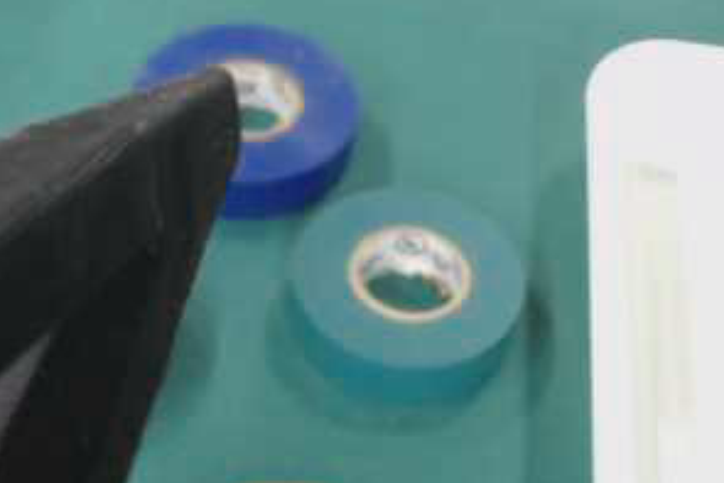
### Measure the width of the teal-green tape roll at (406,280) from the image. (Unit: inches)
2.7 in

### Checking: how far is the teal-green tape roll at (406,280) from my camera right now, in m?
0.487 m

